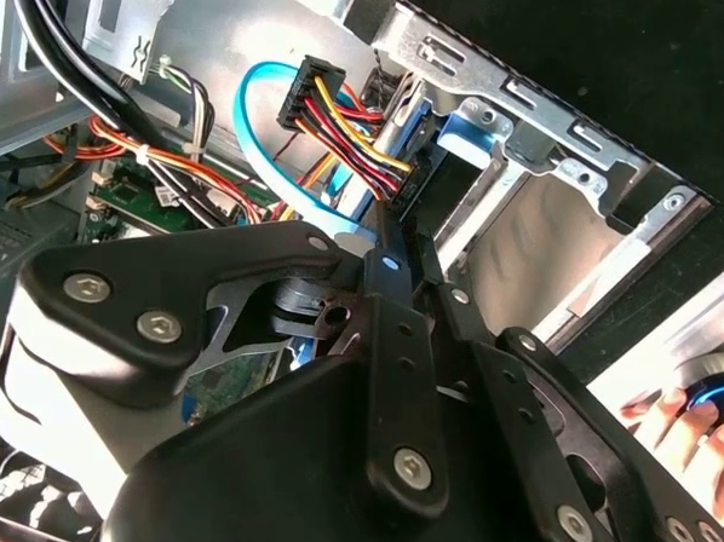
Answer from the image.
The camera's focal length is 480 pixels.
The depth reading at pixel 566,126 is 5.0 inches.
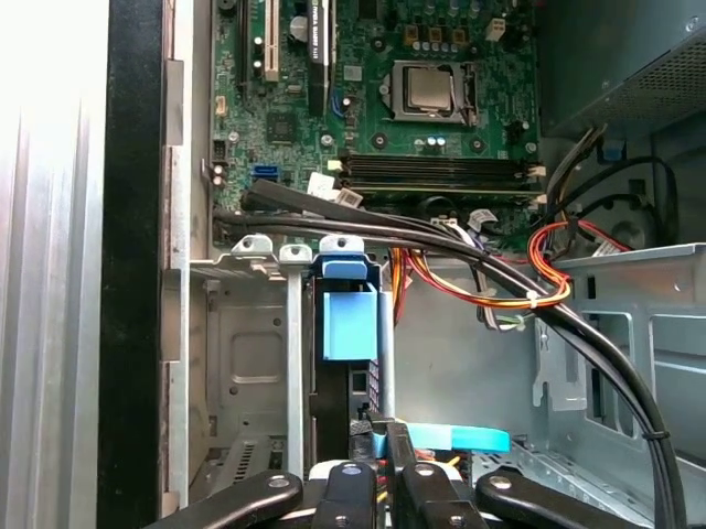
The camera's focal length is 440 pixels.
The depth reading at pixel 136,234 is 5.7 inches.
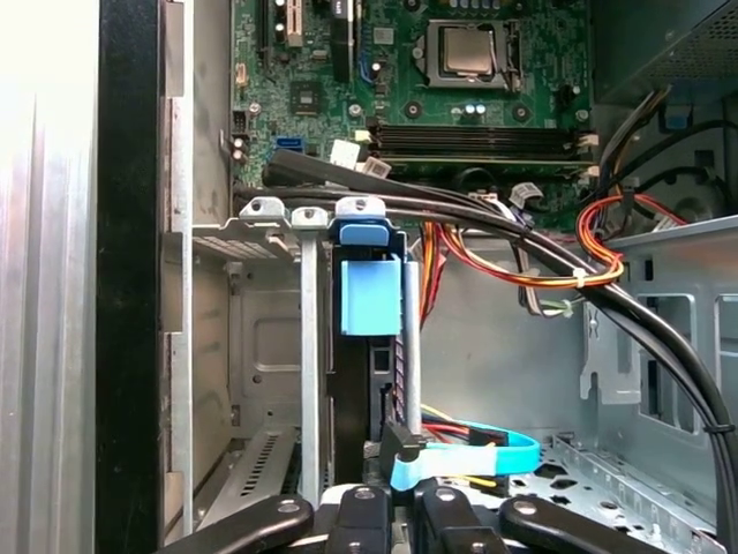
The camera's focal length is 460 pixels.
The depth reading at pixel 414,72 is 12.1 inches.
